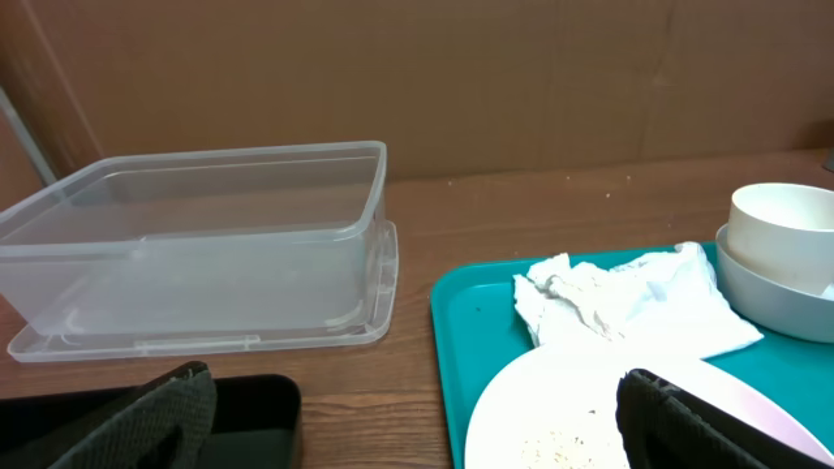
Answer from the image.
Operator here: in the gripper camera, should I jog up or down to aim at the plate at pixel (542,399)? In my own camera frame, to point at the plate at pixel (542,399) I have to go down.
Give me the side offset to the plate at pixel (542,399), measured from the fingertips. The lateral offset of the plate at pixel (542,399) from the gripper fingertips is 77mm right.
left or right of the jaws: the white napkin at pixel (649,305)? Measured against the claw, the white napkin at pixel (649,305) lies right.
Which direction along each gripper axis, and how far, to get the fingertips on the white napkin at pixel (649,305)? The TCP reaches the white napkin at pixel (649,305) after a tool-frame translation of 175mm right, 115mm down and 193mm forward.
